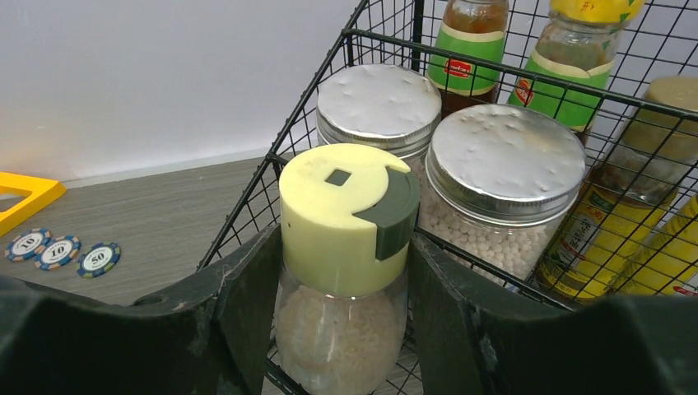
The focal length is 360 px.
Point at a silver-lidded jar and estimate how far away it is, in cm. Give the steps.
Location: (379, 100)
Opposite edges: (318, 91), (433, 130)
Apparent span = √((433 − 318)² + (130 − 91)²) = 121 px
Actual span ≈ 5.6 cm
Distance from the camera = focal length × actual span / apparent span = 360 × 5.6 / 121 = 16.7 cm
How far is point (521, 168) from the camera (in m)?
0.13
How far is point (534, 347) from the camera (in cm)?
4.8
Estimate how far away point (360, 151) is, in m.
0.14
